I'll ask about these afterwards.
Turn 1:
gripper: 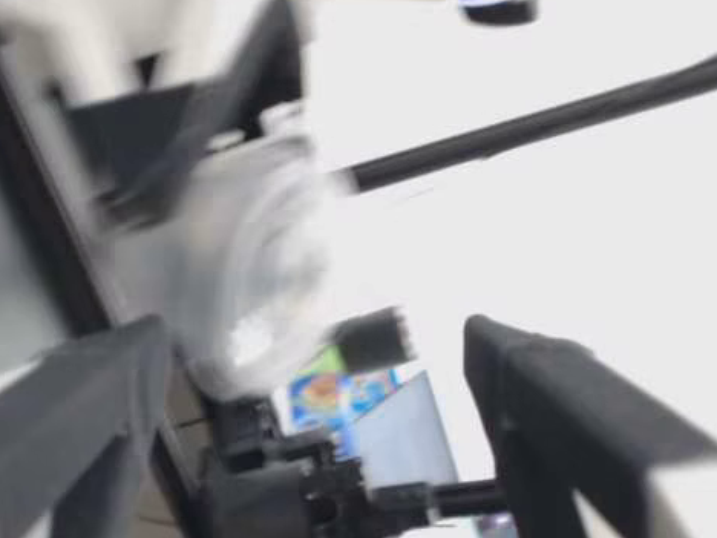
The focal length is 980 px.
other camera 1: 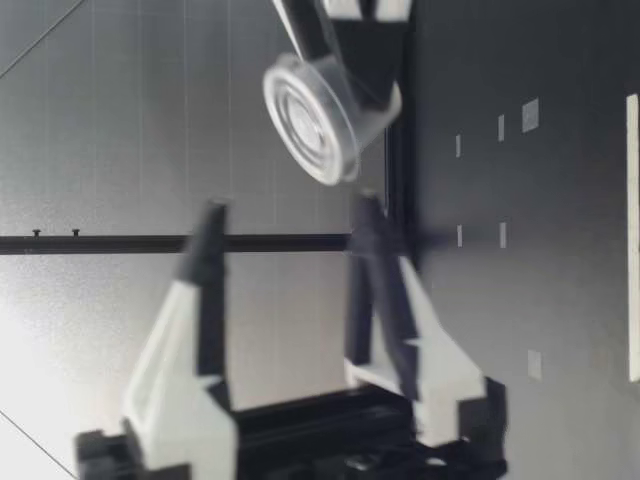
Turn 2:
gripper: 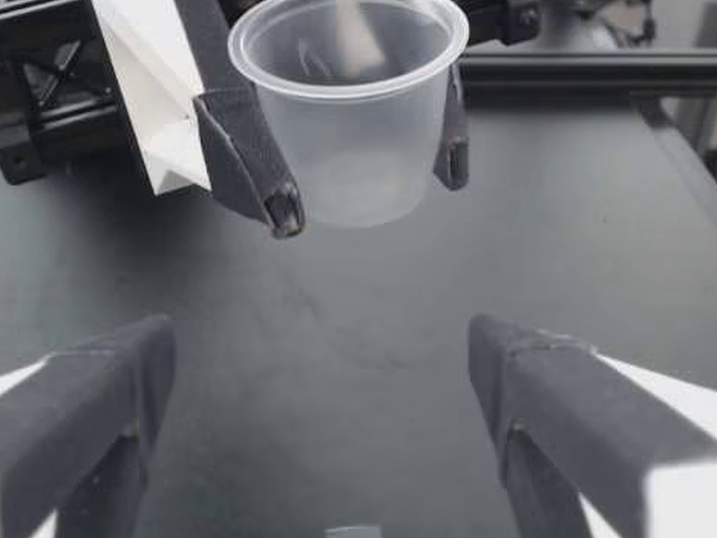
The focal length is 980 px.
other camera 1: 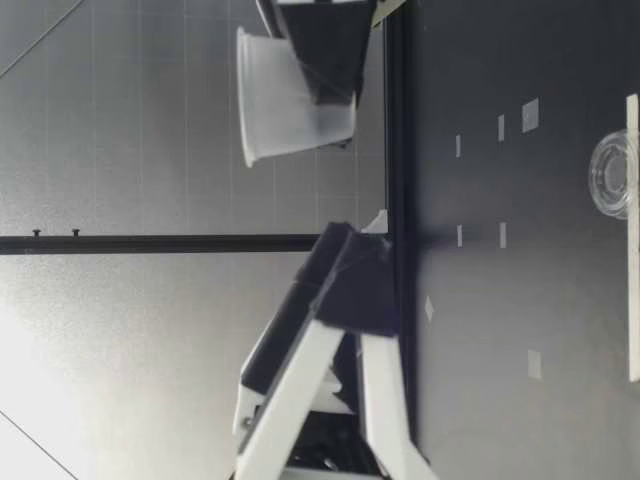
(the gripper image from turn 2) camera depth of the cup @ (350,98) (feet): 0.6
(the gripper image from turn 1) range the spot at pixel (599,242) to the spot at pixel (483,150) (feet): 3.9
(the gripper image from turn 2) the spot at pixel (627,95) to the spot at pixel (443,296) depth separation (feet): 0.5
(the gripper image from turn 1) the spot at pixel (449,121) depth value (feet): 5.8
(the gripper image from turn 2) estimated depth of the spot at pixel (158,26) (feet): 0.7
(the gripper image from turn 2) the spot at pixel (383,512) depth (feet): 1.1
